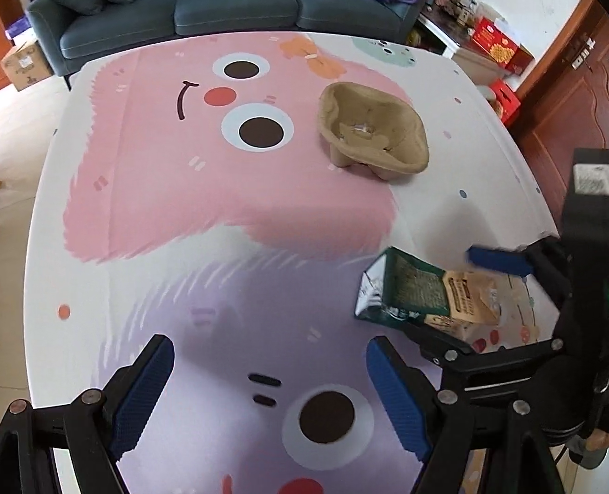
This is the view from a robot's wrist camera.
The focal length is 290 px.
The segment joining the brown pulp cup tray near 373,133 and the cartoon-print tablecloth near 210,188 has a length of 17.6 centimeters.
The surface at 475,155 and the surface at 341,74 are 20.7 centimeters apart.
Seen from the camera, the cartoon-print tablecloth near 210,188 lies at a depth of 23.0 centimeters.
